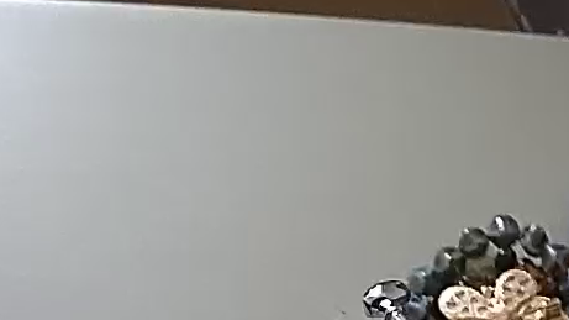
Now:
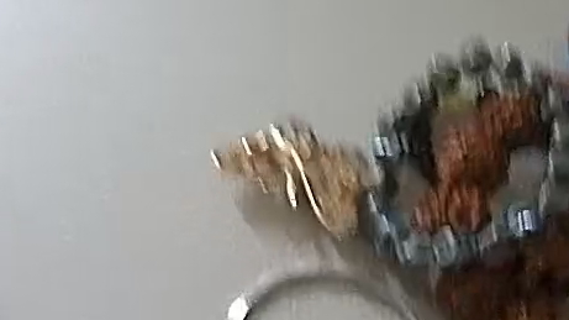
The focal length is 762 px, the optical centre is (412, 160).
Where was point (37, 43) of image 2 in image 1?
[90, 150]
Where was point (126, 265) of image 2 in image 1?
out of view
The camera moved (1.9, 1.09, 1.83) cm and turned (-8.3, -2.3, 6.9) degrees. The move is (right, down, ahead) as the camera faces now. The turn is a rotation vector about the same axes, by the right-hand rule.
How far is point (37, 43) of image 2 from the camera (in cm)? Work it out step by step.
Match in image 1: (90, 150)
Lens distortion: too large to triangulate
Estimated depth ~ 20.6 cm
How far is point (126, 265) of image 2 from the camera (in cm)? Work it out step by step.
Match in image 1: out of view, so can't triangulate
Estimated depth ~ 17.7 cm
